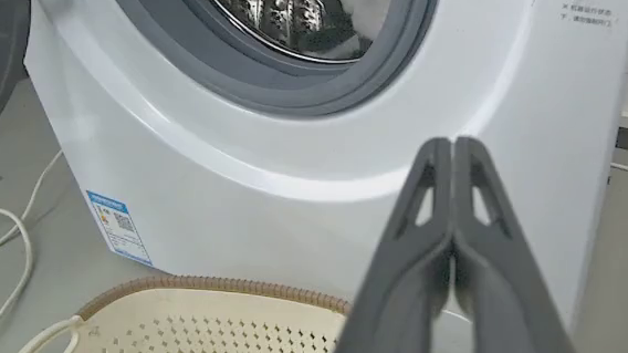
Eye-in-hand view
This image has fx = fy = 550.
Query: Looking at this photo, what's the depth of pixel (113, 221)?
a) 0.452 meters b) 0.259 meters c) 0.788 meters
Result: c) 0.788 meters
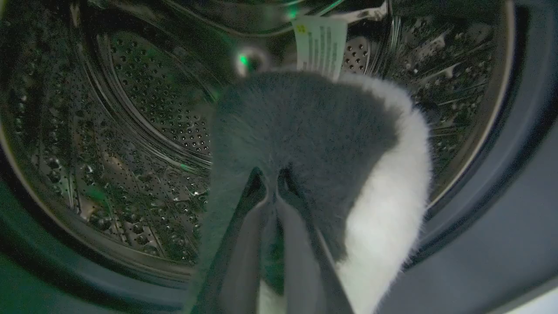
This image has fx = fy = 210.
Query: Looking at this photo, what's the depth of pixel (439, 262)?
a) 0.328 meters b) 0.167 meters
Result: b) 0.167 meters
